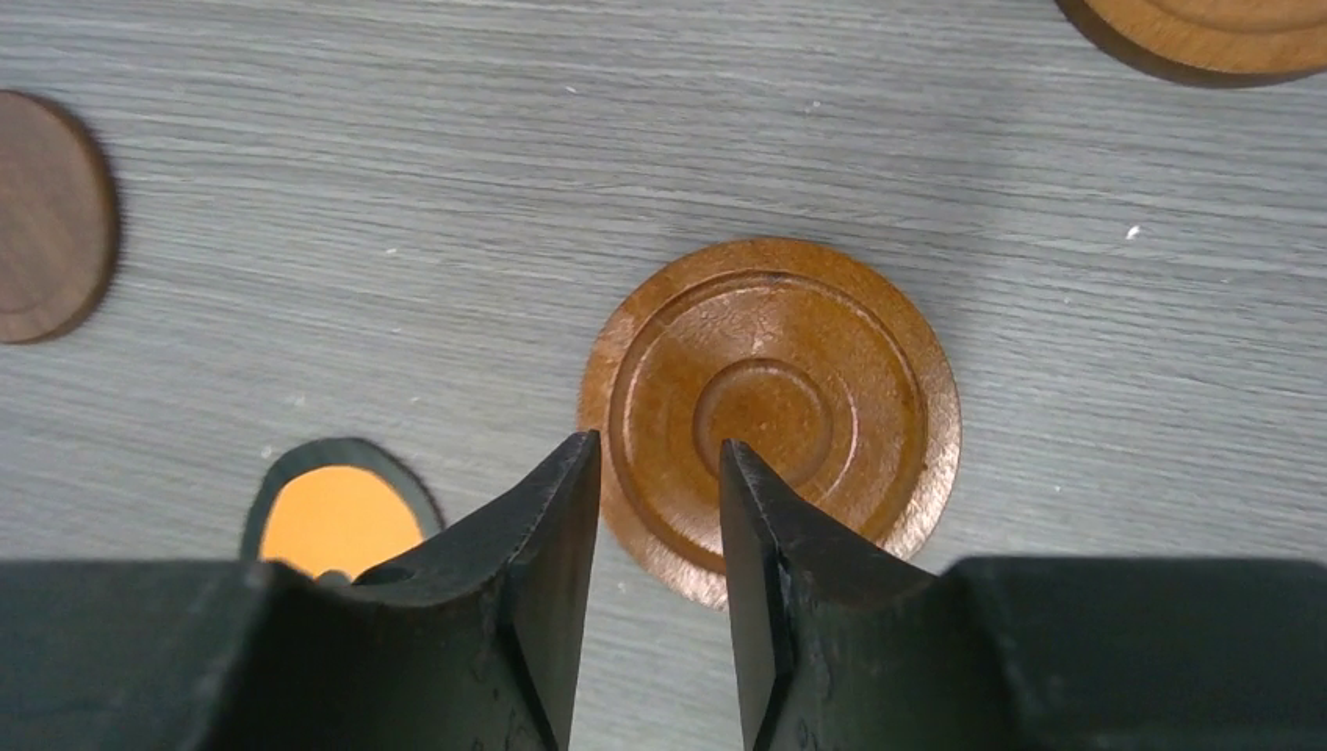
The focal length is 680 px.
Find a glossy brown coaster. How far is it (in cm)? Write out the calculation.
Position in the image: (57, 194)
Edge pixels: (58, 108), (58, 334)
Span in pixels = 334 - 108 = 226 px
Real span ≈ 7.8 cm
Distance = focal length × real span / span in pixels = 680 × 7.8 / 226 = 23.5 cm
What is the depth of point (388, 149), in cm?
21.8
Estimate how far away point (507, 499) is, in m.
0.105
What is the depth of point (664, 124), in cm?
20.2
